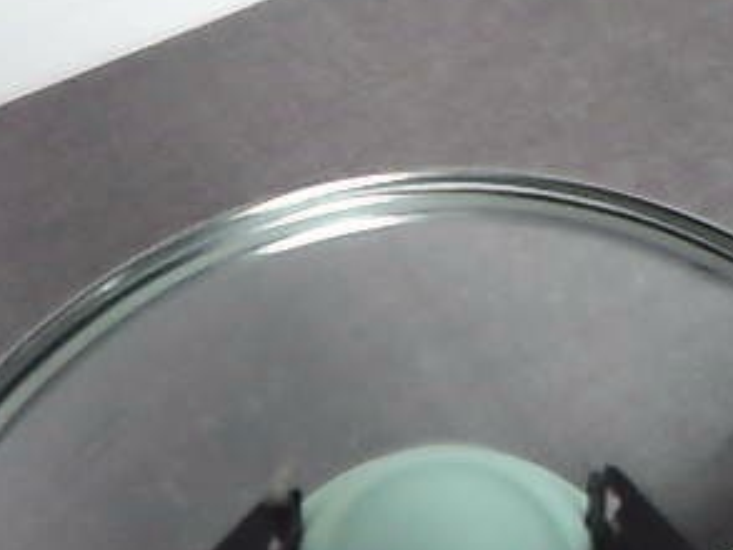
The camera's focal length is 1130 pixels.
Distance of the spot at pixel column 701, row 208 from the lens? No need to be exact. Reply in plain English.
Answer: Estimated at 50 cm.
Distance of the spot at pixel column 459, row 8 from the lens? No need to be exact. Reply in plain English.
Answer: Estimated at 58 cm.
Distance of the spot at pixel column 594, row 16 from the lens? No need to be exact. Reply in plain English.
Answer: Estimated at 57 cm.
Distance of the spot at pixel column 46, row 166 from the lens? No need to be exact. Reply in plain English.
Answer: Estimated at 54 cm.
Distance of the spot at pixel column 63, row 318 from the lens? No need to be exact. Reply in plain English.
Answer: Estimated at 16 cm.
